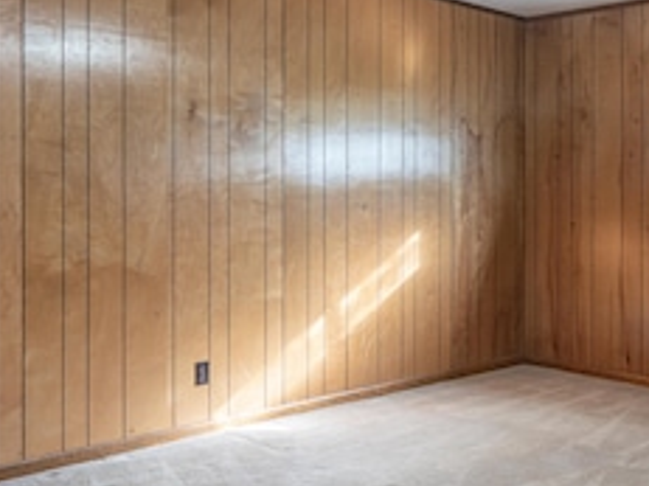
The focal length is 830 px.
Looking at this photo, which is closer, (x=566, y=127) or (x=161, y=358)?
(x=161, y=358)

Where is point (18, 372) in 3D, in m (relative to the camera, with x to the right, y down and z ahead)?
(-1.21, 0.53, 3.97)

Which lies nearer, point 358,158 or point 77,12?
point 77,12

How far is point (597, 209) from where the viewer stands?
5.26m

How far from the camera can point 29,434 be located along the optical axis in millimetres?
4003

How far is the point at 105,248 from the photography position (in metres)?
4.16

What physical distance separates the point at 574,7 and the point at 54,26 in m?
3.11

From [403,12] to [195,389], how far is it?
2490mm

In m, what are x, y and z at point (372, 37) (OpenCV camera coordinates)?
(0.31, -1.23, 4.99)

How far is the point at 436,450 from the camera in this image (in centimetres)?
393

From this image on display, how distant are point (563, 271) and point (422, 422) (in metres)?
1.71

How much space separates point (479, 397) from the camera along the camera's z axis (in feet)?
16.2

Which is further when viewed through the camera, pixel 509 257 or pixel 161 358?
pixel 509 257

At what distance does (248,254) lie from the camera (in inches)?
181

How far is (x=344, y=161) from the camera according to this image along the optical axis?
4926 millimetres

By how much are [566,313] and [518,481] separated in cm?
232

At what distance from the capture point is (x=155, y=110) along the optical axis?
4256mm

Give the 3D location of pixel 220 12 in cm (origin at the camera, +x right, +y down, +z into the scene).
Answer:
(-48, -117, 442)

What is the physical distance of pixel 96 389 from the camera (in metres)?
4.16

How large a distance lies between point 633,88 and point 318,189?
6.83ft

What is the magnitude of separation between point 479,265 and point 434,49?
58.2 inches
